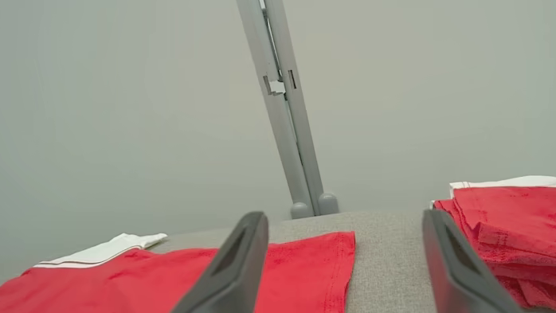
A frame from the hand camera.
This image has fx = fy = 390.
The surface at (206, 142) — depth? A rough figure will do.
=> The camera is 31 inches from the surface at (206, 142).
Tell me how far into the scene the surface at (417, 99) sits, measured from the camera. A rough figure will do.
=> Estimated at 27 inches.
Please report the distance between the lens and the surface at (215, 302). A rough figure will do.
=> The camera is 3 inches from the surface at (215, 302).
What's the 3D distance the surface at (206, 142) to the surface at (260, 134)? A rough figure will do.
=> Straight line: 4 inches.
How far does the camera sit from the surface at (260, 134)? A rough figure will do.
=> Depth: 30 inches.
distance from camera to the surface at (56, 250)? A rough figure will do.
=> Somewhere near 37 inches.
